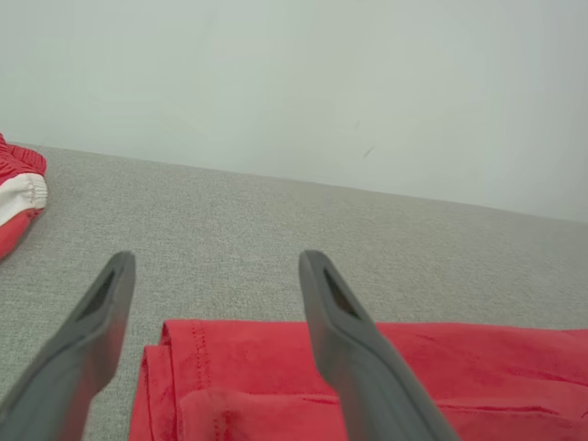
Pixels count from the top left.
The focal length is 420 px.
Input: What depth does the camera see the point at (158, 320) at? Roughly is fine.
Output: 0.20 metres.
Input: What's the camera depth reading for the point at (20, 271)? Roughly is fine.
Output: 0.20 metres.
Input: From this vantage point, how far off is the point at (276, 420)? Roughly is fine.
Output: 0.15 metres.
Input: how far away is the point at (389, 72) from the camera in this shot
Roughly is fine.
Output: 0.58 metres.
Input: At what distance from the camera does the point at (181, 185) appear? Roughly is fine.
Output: 0.35 metres.
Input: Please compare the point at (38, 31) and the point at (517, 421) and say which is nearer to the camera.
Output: The point at (517, 421).
